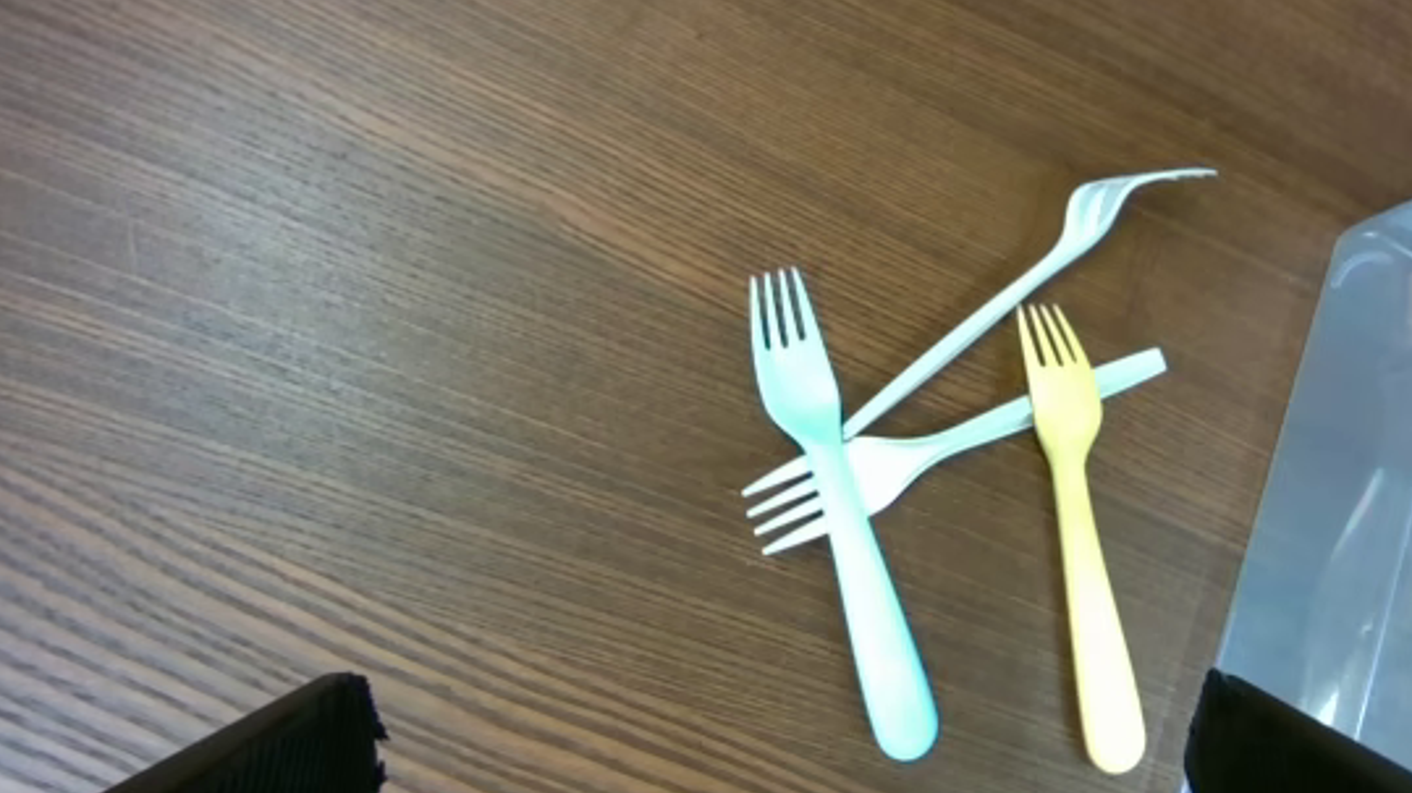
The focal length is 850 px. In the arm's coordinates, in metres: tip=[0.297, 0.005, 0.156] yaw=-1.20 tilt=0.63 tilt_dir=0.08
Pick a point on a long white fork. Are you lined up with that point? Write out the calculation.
Long white fork: pixel (981, 323)
Spot straight below the gripper: (667, 600)
Gap right in the image ~ 0.102 m
Gap up in the image ~ 0.092 m
Image right, in the arm's axes = (cos(yaw), sin(yaw)) = (cos(-1.20), sin(-1.20)) = (0.362, -0.932)
Image up, in the arm's axes = (-sin(yaw), cos(yaw)) = (0.932, 0.362)
Move = gap right * image right + gap up * image up = 0.102 * (0.362, -0.932) + 0.092 * (0.932, 0.362) = (0.123, -0.062) m
Goal = tip + move = (0.297, 0.005) + (0.123, -0.062) = (0.420, -0.057) m
Distance to move = sqrt(0.123**2 + (-0.062)**2) = 0.138 m
Lined up (within 0.02 m)? 0.138 >= 0.02, so no
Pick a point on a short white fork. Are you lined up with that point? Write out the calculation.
Short white fork: pixel (957, 440)
Spot straight below the gripper: (667, 600)
Gap right in the image ~ 0.092 m
Gap up in the image ~ 0.051 m
Image right, in the arm's axes = (cos(yaw), sin(yaw)) = (cos(-1.20), sin(-1.20)) = (0.362, -0.932)
Image up, in the arm's axes = (-sin(yaw), cos(yaw)) = (0.932, 0.362)
Move = gap right * image right + gap up * image up = 0.092 * (0.362, -0.932) + 0.051 * (0.932, 0.362) = (0.081, -0.067) m
Goal = tip + move = (0.297, 0.005) + (0.081, -0.067) = (0.378, -0.062) m
Distance to move = sqrt(0.081**2 + (-0.067)**2) = 0.105 m
Lined up (within 0.02 m)? 0.105 >= 0.02, so no
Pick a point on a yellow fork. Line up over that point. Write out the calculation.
Yellow fork: pixel (1077, 545)
Spot straight below the gripper: (667, 600)
Gap right in the image ~ 0.137 m
Gap up in the image ~ 0.018 m
Image right, in the arm's axes = (cos(yaw), sin(yaw)) = (cos(-1.20), sin(-1.20)) = (0.362, -0.932)
Image up, in the arm's axes = (-sin(yaw), cos(yaw)) = (0.932, 0.362)
Move = gap right * image right + gap up * image up = 0.137 * (0.362, -0.932) + 0.018 * (0.932, 0.362) = (0.066, -0.121) m
Goal = tip + move = (0.297, 0.005) + (0.066, -0.121) = (0.363, -0.116) m
Distance to move = sqrt(0.066**2 + (-0.121)**2) = 0.138 m
Lined up before the move (within 0.02 m)? 0.138 >= 0.02, so no
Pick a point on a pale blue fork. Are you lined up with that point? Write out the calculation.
Pale blue fork: pixel (850, 558)
Spot straight below the gripper: (667, 600)
Gap right in the image ~ 0.055 m
Gap up in the image ~ 0.013 m
Image right, in the arm's axes = (cos(yaw), sin(yaw)) = (cos(-1.20), sin(-1.20)) = (0.362, -0.932)
Image up, in the arm's axes = (-sin(yaw), cos(yaw)) = (0.932, 0.362)
Move = gap right * image right + gap up * image up = 0.055 * (0.362, -0.932) + 0.013 * (0.932, 0.362) = (0.032, -0.047) m
Goal = tip + move = (0.297, 0.005) + (0.032, -0.047) = (0.329, -0.042) m
Distance to move = sqrt(0.032**2 + (-0.047)**2) = 0.057 m
Lined up (within 0.02 m)? 0.057 >= 0.02, so no
